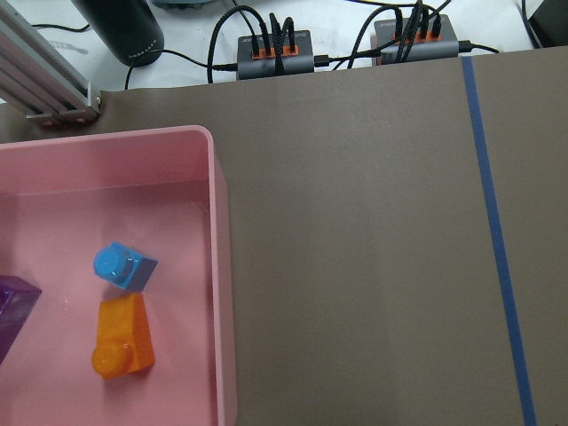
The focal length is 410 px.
How wide is the orange block at (x=122, y=351), for grasping purposes? -> 4.4 centimeters
Can you tell how far the purple block at (x=19, y=295) is from the camera? -> 35.8 centimeters
